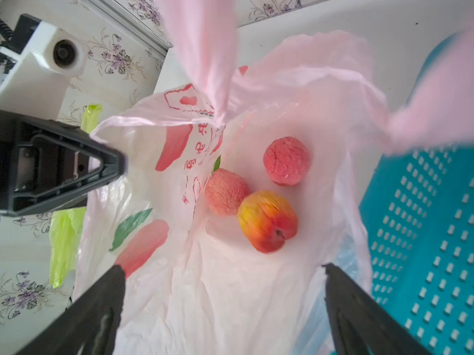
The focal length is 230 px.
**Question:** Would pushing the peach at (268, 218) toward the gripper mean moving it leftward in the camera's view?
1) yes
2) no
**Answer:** 1) yes

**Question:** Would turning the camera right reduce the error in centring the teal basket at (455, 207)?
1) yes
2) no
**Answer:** 1) yes

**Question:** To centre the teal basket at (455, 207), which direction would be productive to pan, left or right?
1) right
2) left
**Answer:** 1) right

